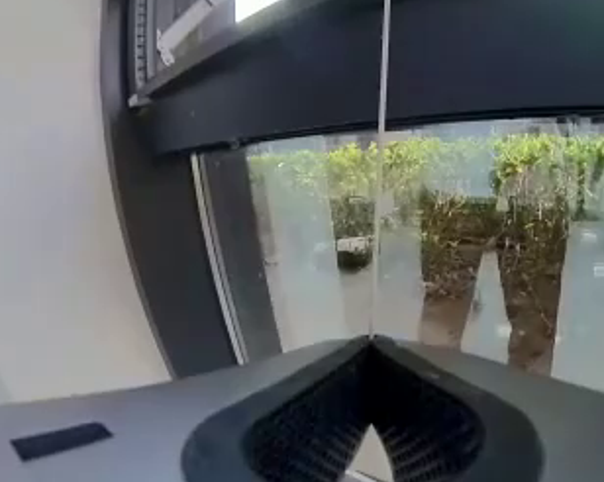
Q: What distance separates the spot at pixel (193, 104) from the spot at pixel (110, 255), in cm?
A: 27.8cm.
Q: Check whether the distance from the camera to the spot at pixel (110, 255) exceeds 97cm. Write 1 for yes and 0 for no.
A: 0
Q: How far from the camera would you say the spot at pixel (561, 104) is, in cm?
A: 9.1cm.
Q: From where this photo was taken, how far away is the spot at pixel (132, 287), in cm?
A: 46.1cm.
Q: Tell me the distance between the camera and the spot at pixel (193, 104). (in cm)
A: 28.6cm.
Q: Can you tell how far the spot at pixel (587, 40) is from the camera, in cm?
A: 7.1cm.
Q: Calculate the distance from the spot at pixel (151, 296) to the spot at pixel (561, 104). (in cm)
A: 54.7cm.
